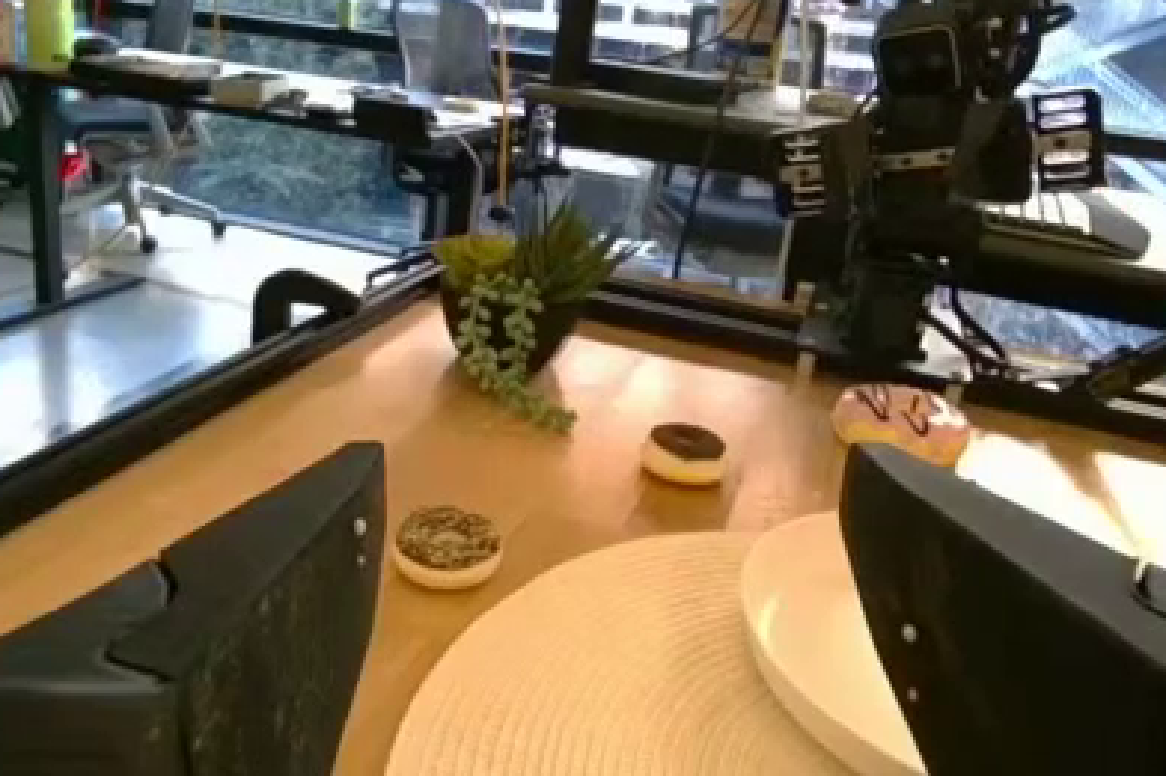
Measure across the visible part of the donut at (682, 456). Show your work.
Real size ≈ 4.5 cm
Edges: (644, 447), (724, 461)
Size in pixels = √((724 - 644)² + (461 - 447)²) = 81 px
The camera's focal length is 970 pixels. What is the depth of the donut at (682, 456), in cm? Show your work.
Depth = focal length × real size / size in pixels = 970 × 4.5 / 81 = 53.9 cm
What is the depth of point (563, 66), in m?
1.193
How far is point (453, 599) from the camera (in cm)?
41.2
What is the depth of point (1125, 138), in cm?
318.5
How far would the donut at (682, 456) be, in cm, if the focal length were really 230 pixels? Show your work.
Depth = focal length × real size / size in pixels = 230 × 4.5 / 81 = 12.8 cm
